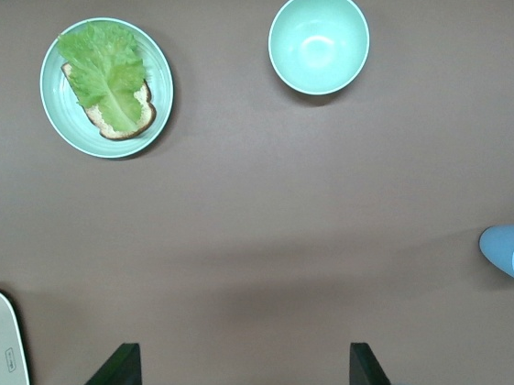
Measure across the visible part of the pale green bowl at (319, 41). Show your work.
True size ≈ 13.7 cm
Opposite edges: (267, 44), (369, 44)
Apparent size = 369 - 267 = 102 px
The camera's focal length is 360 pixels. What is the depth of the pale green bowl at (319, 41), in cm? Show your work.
Distance from the camera = focal length · true size / apparent size = 360 · 13.7 / 102 = 48.4 cm
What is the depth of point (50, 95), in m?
0.527
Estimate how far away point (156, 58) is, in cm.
51.9
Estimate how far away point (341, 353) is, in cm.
58.1
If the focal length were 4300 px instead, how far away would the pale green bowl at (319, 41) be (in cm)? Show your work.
Distance from the camera = focal length · true size / apparent size = 4300 · 13.7 / 102 = 577.5 cm
